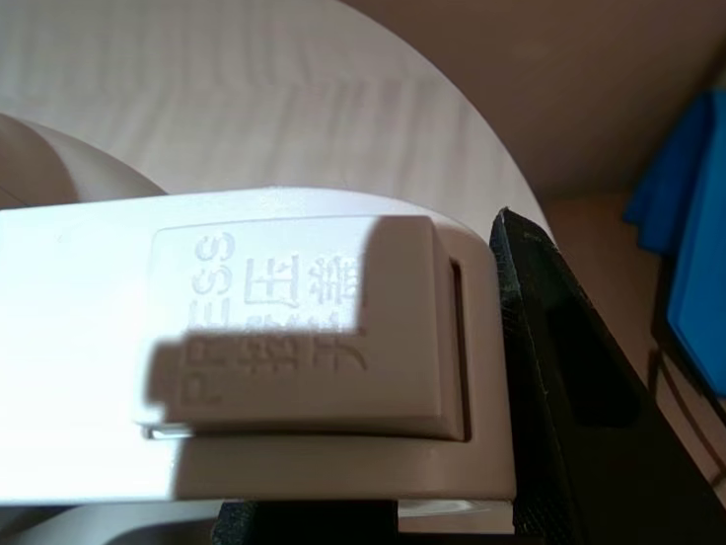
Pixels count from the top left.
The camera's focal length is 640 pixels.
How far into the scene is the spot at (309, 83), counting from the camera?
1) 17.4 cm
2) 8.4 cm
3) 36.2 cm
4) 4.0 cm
3
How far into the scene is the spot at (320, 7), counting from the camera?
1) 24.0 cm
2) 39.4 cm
2
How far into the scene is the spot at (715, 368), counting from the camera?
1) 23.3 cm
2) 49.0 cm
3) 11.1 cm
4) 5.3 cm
2
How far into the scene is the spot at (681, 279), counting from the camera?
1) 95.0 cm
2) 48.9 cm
2
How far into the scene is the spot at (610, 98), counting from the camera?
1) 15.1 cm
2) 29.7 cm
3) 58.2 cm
3
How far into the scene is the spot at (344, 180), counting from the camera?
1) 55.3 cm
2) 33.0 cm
2
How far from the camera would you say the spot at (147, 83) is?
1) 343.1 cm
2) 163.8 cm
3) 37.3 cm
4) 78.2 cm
3
